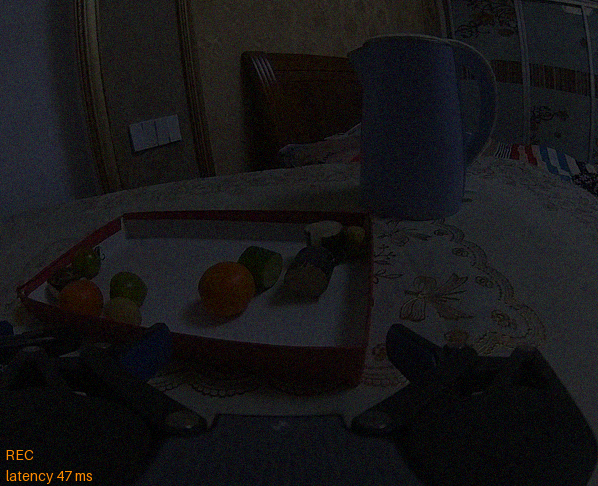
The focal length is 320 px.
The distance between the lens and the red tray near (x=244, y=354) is 182 mm.
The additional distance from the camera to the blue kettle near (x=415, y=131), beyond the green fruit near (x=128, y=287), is 107 mm.
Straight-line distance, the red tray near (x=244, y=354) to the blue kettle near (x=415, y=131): 316 mm.
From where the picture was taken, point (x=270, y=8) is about 1158 mm away.
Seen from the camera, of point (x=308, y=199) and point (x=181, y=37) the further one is point (x=181, y=37).
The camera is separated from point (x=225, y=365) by 195 mm.
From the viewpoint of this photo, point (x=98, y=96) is 754 mm away.
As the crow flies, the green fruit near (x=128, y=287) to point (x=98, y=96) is 813 mm.
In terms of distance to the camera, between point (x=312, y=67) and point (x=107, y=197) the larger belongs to point (x=312, y=67).
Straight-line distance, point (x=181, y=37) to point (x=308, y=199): 856 mm.
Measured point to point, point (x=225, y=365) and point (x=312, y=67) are 1441 mm apart.
